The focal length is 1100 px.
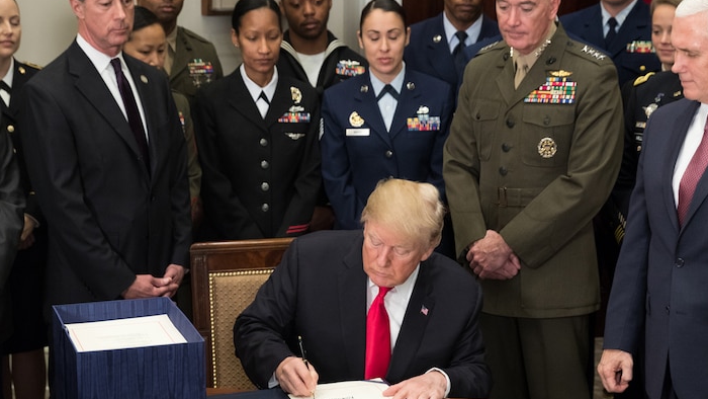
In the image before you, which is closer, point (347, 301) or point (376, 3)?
point (347, 301)

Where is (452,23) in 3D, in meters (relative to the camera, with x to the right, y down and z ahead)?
(0.41, -0.74, 4.60)

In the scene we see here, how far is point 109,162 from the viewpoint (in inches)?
131

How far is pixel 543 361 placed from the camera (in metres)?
3.39

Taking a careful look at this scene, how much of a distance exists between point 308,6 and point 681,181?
2.44m

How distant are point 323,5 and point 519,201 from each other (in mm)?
1701

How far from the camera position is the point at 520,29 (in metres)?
3.34

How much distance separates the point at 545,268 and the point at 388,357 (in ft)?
2.85

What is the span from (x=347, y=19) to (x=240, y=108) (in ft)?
5.33

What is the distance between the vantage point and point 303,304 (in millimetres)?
2710

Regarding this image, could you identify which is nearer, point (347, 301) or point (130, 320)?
point (130, 320)

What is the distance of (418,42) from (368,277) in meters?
2.12

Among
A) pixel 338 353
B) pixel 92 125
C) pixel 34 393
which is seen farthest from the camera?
pixel 34 393

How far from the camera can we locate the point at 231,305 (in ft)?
9.76

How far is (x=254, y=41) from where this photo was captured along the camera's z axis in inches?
159

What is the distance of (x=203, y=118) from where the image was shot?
4.07 metres

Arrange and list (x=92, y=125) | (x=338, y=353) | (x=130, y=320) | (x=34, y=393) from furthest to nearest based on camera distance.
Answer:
1. (x=34, y=393)
2. (x=92, y=125)
3. (x=338, y=353)
4. (x=130, y=320)

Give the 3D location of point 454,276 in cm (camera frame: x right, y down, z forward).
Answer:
(25, 19, 273)

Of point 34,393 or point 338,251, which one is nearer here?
point 338,251

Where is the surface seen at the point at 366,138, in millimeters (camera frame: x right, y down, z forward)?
(45, -216, 3881)

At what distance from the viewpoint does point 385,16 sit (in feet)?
13.0

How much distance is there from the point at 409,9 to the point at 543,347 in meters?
2.50

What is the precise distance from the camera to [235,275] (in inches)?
117
